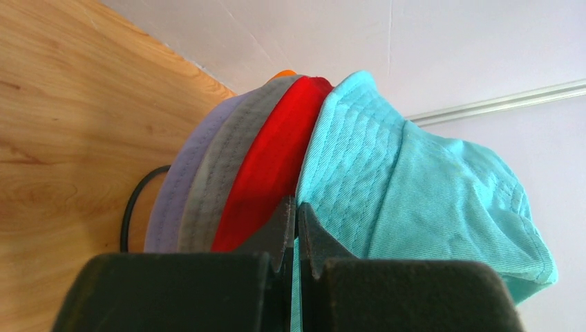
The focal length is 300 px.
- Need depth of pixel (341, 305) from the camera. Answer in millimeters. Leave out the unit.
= 31
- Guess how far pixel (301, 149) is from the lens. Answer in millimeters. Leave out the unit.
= 145
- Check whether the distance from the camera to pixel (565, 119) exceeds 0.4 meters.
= yes
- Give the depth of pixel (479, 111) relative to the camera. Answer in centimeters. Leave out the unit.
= 76.9
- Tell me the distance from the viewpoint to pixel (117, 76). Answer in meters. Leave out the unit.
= 0.244
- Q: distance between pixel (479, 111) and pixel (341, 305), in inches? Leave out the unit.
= 35.0
